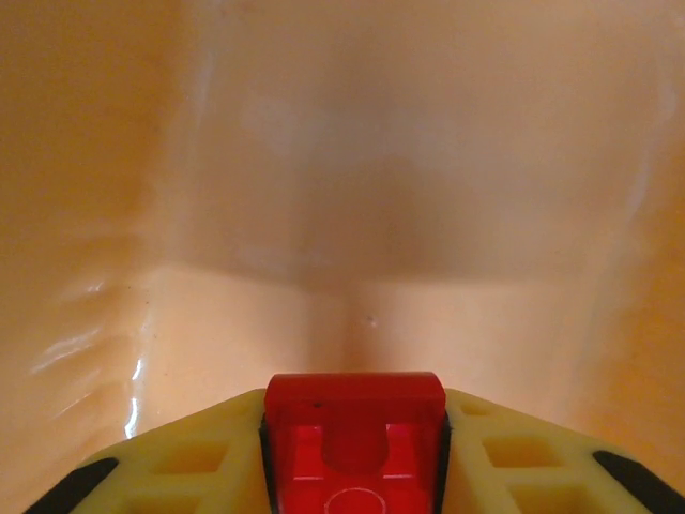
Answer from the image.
Q1. Report the depth value at pixel (x=536, y=187). Reply in plain English.
A1. Pixel (x=536, y=187) is at a depth of 11.5 centimetres.

Q2. What's the straight distance from pixel (x=561, y=489) over to the red lego near (x=355, y=412)? Reply in plain English.
A2. The actual distance between pixel (x=561, y=489) and the red lego near (x=355, y=412) is close to 3.3 centimetres.

Q3. What's the range from the camera to the red lego near (x=355, y=412)? Reply in plain English.
A3. The red lego near (x=355, y=412) sits 7.4 centimetres from the camera.

Q4. checking depth order, pixel (x=561, y=489) or pixel (x=151, y=129) nearer the camera? Reply in plain English.
A4. In the depth comparison of pixel (x=561, y=489) and pixel (x=151, y=129), the closer one is pixel (x=561, y=489).

Q5. How far is pixel (x=669, y=263) from me, looking through this camera? Reply in plain English.
A5. Pixel (x=669, y=263) is at a depth of 10.9 centimetres.

Q6. What's the range from the camera to pixel (x=218, y=288)? Reply in plain English.
A6. Judging by eye, pixel (x=218, y=288) is 12.5 centimetres from the camera.

